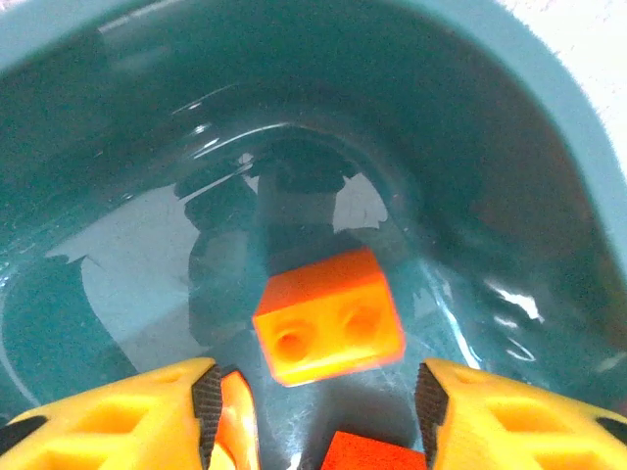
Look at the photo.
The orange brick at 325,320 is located 16 millimeters from the end effector's fingertips.
